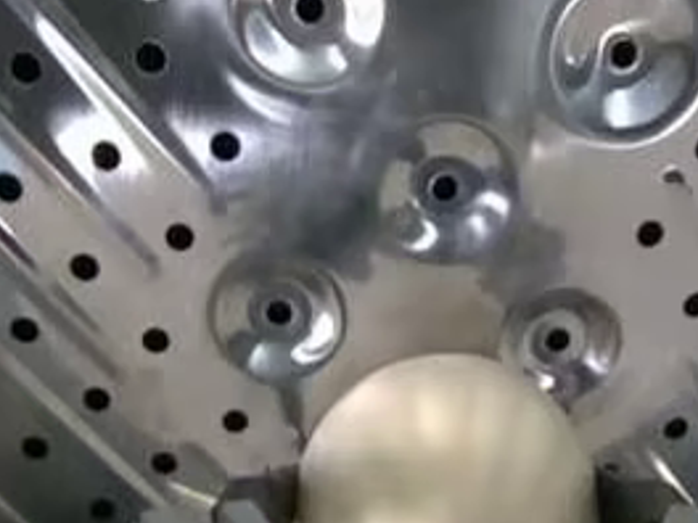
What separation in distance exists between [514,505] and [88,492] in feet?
0.369

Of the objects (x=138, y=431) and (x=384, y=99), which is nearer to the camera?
(x=384, y=99)

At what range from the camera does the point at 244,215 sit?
0.211 m

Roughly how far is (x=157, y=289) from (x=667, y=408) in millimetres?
136

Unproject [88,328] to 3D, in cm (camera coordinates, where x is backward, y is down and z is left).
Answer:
(-22.0, 1.7, 6.4)

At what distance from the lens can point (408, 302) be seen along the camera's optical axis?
0.720 ft

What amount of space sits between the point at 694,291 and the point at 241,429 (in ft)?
0.402

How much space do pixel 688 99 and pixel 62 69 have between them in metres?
0.142

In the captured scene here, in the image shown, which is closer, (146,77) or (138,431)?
(146,77)

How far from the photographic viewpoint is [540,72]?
0.655ft

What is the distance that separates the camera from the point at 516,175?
20.8cm

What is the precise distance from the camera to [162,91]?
0.655 feet

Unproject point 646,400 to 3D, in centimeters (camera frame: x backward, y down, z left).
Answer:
(-22.8, 3.7, -7.9)

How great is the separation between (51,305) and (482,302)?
0.106 metres

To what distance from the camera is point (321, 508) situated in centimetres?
22.6

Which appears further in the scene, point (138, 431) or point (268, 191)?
point (138, 431)

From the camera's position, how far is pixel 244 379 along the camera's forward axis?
226mm

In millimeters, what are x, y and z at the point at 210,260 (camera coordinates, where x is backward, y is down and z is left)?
(-215, 0, 33)

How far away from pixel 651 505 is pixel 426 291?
0.074 meters

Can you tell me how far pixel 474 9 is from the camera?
0.195 metres

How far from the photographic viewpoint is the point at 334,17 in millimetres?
195
